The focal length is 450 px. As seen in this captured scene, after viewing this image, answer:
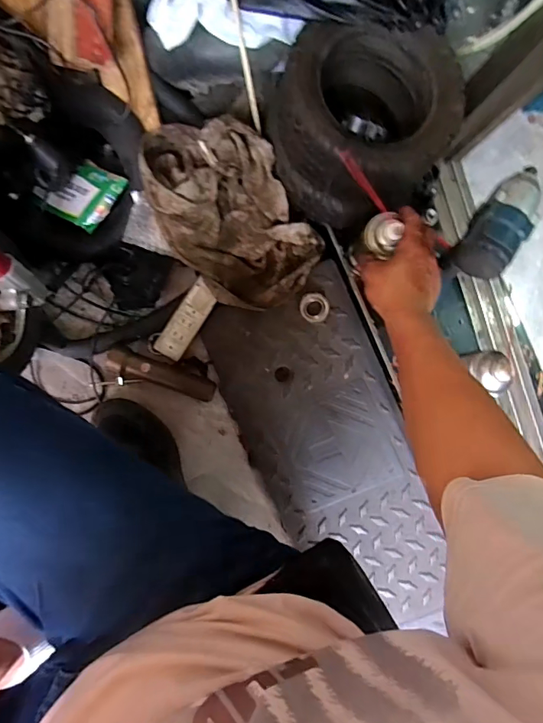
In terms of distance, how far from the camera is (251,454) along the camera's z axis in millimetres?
781

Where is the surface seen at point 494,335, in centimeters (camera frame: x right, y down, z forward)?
(38.8, -4.5, 79.0)

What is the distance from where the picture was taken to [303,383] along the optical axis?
30.18 inches

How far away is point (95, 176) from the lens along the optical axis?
690 mm

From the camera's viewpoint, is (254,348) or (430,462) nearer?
(430,462)

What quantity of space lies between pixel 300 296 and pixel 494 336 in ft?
1.14

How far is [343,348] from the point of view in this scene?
2.494 feet

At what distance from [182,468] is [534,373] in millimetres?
637

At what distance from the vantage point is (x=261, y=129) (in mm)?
704

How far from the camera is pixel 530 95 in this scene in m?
0.63

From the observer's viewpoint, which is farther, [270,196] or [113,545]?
[270,196]

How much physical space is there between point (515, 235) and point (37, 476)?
529mm

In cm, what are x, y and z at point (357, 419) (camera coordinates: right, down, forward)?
(14.3, 9.8, 75.7)

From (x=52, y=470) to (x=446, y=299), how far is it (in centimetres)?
67.8

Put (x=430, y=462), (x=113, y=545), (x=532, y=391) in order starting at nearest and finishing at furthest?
1. (x=113, y=545)
2. (x=430, y=462)
3. (x=532, y=391)

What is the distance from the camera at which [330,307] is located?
0.75m

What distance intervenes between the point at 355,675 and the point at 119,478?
22.3 centimetres

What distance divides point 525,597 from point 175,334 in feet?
1.99

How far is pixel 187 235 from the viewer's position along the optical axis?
2.278 ft

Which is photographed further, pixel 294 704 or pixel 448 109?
pixel 448 109

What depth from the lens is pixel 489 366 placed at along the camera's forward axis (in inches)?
23.90

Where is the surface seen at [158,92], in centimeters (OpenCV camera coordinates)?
(-17.3, -41.3, 69.6)

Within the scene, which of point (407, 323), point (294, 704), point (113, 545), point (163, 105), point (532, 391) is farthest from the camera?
point (532, 391)
